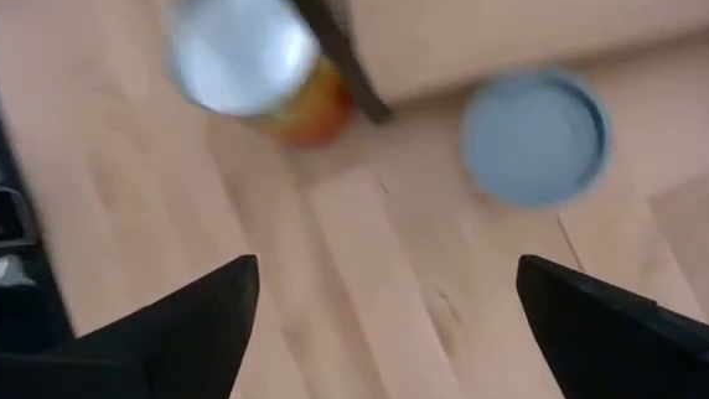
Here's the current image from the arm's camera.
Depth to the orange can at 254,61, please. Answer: 6.7 inches
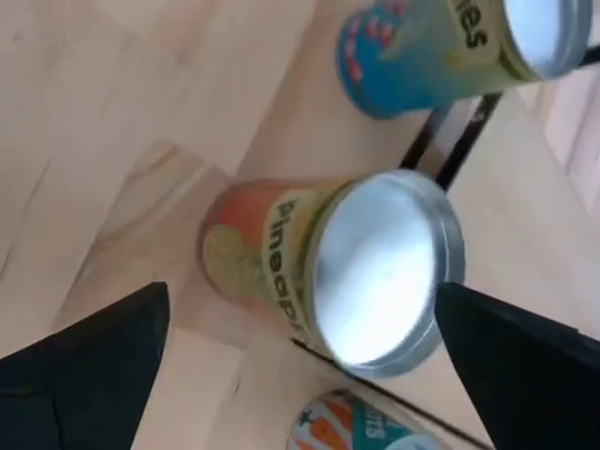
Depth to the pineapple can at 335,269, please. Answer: 4.9 inches
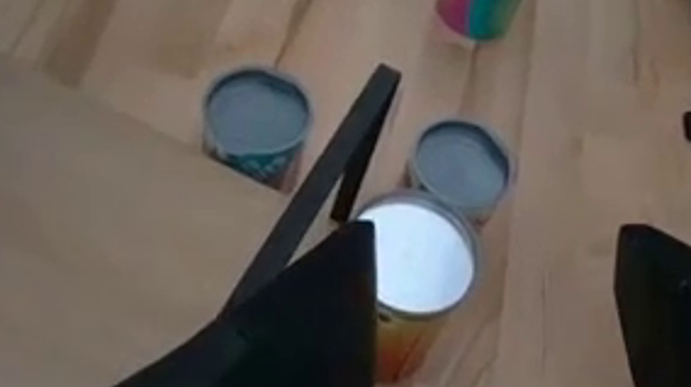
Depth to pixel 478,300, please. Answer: 19.3 inches
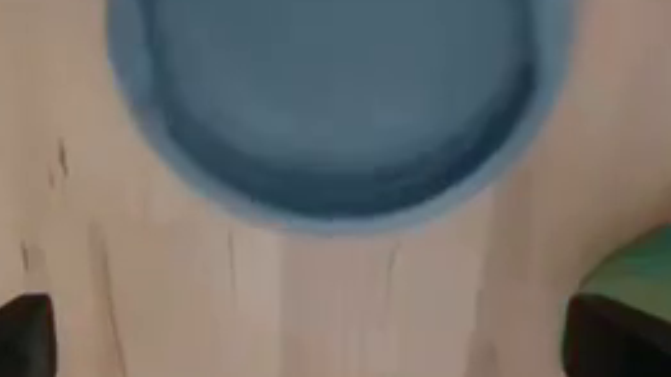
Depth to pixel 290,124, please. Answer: 7.1 inches
